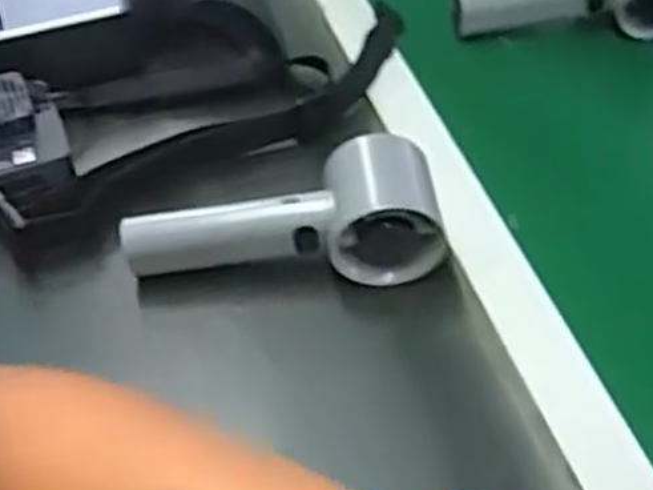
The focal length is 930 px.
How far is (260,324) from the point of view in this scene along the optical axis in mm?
486

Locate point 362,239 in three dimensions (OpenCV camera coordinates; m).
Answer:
(0.017, -0.003, 0.455)

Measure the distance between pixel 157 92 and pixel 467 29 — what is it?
207 mm

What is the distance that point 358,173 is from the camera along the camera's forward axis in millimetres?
461

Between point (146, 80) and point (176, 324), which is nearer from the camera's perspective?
point (176, 324)

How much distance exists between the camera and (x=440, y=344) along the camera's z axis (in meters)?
0.47

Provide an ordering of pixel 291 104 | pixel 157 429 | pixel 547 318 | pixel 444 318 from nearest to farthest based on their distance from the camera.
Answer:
pixel 157 429 < pixel 547 318 < pixel 444 318 < pixel 291 104

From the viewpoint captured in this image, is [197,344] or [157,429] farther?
[197,344]

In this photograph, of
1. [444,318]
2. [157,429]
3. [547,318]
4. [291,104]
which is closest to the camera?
[157,429]

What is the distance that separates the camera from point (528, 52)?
657 mm

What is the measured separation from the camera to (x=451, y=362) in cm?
47.2

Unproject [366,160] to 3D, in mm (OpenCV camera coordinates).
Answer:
(20, -42, 463)

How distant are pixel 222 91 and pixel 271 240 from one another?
0.14m

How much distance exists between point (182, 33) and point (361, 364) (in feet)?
0.84

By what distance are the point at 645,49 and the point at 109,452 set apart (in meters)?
0.49

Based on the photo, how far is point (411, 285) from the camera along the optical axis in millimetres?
474

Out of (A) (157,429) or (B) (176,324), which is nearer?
(A) (157,429)

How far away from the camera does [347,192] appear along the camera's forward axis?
1.492 ft

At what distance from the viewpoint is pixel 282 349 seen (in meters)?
0.49

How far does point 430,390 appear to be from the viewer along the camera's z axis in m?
0.48

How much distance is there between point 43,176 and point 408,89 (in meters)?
0.23

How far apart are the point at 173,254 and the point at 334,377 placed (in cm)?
10.5

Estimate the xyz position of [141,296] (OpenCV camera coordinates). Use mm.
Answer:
(-97, 27, 483)
